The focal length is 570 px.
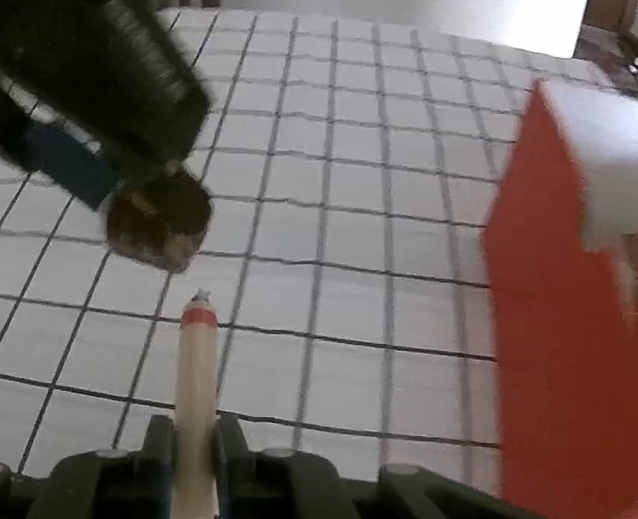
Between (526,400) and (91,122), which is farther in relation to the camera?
(526,400)

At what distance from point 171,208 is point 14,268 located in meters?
0.16

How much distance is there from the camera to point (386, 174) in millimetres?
368

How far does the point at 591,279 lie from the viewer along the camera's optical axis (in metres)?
0.18

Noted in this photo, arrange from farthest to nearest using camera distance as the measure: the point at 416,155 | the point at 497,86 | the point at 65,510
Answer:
1. the point at 497,86
2. the point at 416,155
3. the point at 65,510

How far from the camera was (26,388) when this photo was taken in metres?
0.24

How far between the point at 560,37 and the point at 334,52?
0.92 m

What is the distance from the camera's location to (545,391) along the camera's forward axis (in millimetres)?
206

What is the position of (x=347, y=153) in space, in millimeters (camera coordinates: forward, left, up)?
(379, -20, 70)

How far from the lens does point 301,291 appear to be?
294 mm

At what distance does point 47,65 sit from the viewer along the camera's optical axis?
0.11 metres

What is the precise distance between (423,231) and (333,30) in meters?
0.27

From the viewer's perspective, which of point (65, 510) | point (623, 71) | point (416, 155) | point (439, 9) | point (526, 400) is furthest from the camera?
point (623, 71)

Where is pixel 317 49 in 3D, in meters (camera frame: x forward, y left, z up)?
(0.483, -0.005, 0.184)

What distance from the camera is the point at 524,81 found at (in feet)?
1.59

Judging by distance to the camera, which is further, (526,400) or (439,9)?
(439,9)

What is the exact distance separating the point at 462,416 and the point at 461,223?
0.13m

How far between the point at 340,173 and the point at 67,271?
0.587 ft

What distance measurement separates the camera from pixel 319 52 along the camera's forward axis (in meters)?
0.48

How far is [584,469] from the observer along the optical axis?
6.28 inches

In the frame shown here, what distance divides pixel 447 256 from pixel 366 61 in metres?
0.23

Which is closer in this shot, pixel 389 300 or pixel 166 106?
pixel 166 106

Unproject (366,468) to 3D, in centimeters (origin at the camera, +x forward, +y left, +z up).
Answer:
(23.1, -2.2, -8.7)
